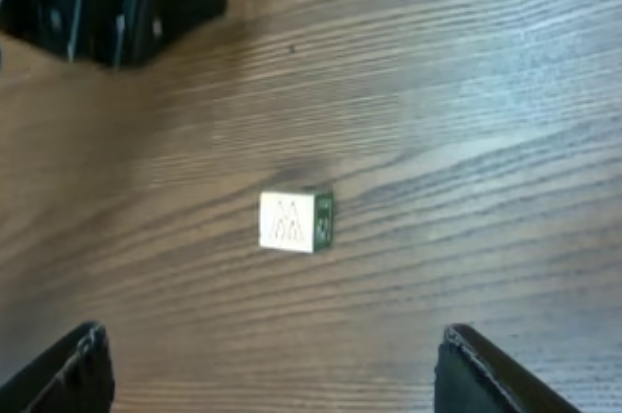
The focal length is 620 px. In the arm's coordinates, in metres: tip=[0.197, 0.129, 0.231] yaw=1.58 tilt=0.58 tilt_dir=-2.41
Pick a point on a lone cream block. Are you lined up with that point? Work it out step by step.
Lone cream block: pixel (295, 220)
Going straight down, the gripper lands at: (462, 198)
Gap right in the image ≈ -0.080 m
Gap up in the image ≈ -0.012 m
Image right, in the arm's axes = (cos(yaw), sin(yaw)) = (cos(1.58), sin(1.58)) = (-0.009, 1.000)
Image up, in the arm's axes = (-sin(yaw), cos(yaw)) = (-1.000, -0.009)
Move = gap right × image right + gap up × image up = -0.080 × (-0.009, 1.000) + (-0.012) × (-1.000, -0.009) = (0.013, -0.080) m
New position = tip + move = (0.197, 0.129) + (0.013, -0.080) = (0.210, 0.049) m
Distance to move = √(0.013² + (-0.080)²) = 0.081 m
Lined up (within 0.02 m)? 0.081 ≥ 0.02, so no
